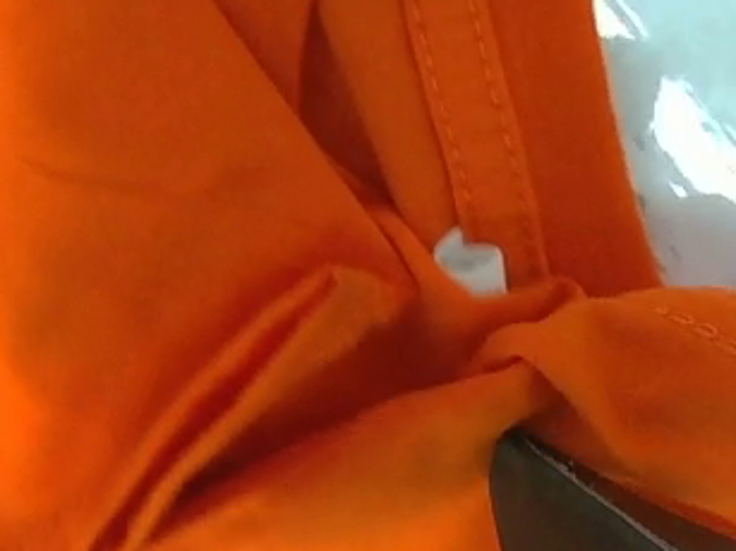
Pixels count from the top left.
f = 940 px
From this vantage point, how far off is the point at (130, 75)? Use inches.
5.5
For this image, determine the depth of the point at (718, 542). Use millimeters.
103
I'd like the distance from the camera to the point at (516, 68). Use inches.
5.8
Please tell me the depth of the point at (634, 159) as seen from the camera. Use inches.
6.1
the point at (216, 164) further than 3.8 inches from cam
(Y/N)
Y
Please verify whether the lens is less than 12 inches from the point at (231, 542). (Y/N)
Y
